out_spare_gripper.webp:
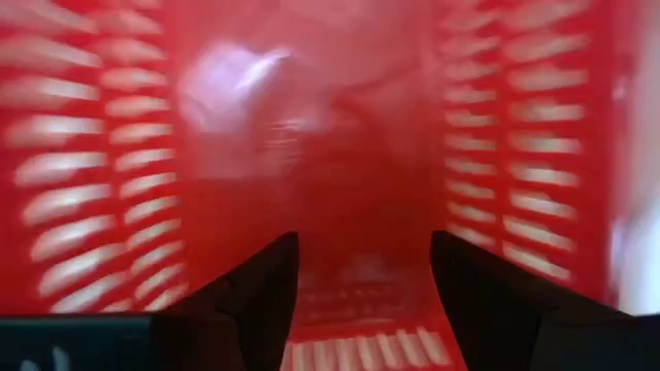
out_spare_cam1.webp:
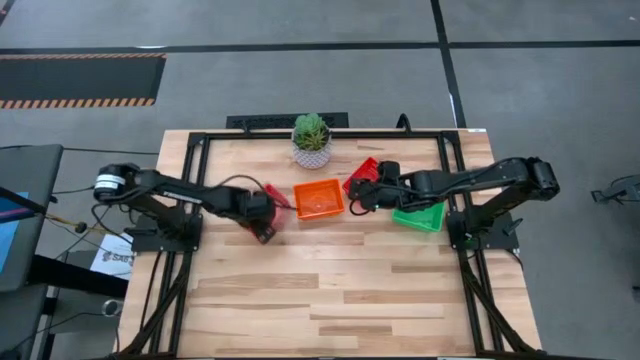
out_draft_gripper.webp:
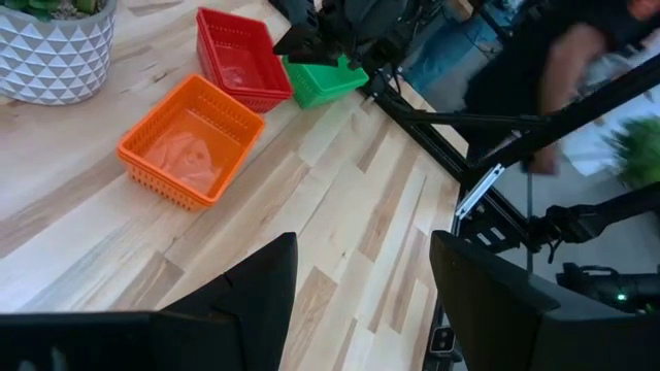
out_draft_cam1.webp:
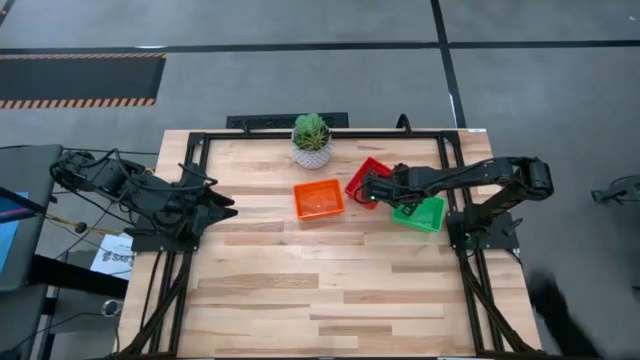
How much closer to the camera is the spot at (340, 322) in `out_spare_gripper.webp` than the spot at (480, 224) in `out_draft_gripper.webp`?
0.777 meters

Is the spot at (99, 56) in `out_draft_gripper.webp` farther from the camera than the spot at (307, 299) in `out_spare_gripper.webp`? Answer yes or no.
yes

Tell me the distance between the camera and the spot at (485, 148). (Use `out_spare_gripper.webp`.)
0.121 meters

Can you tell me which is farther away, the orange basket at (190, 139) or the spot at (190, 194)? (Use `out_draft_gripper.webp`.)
the orange basket at (190, 139)

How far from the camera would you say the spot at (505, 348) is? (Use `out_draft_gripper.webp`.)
0.068 meters

